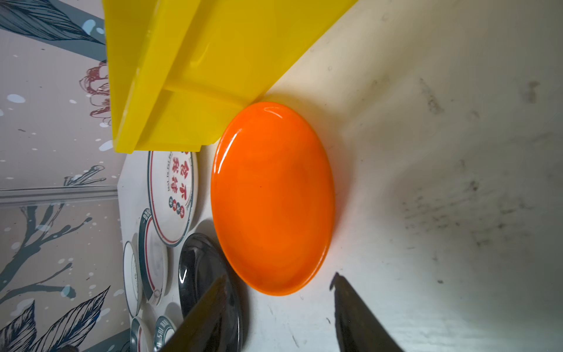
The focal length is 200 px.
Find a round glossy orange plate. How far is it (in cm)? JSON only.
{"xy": [272, 186], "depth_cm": 18.0}
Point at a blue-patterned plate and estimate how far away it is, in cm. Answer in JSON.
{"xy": [165, 329], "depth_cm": 36.0}
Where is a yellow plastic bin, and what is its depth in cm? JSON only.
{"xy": [198, 56], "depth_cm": 12.7}
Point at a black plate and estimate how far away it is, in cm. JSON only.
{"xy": [204, 264], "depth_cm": 26.1}
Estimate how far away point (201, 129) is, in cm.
21.5
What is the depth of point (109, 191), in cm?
76.3
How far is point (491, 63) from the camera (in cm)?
8.8
